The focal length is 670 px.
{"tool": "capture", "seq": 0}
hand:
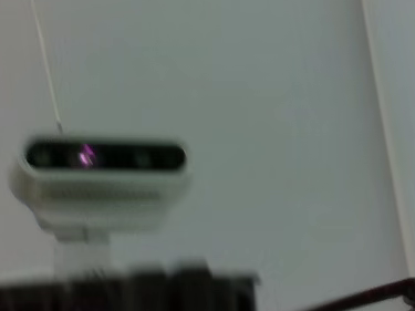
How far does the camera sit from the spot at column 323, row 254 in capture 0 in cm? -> ~86.3 cm.
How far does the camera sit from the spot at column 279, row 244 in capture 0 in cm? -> ~85.0 cm.
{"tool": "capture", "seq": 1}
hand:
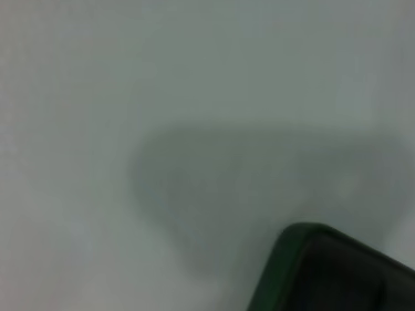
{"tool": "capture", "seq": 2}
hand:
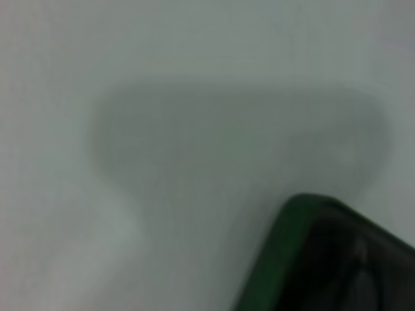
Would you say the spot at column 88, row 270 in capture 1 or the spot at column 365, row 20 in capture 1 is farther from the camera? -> The spot at column 365, row 20 in capture 1.
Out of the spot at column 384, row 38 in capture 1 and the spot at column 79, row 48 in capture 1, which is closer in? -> The spot at column 79, row 48 in capture 1.
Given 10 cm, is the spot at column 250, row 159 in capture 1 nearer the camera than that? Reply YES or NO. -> NO.
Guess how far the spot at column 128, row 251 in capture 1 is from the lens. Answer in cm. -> ~20.9 cm.
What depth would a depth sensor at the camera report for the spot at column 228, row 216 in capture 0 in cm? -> ~83.2 cm.
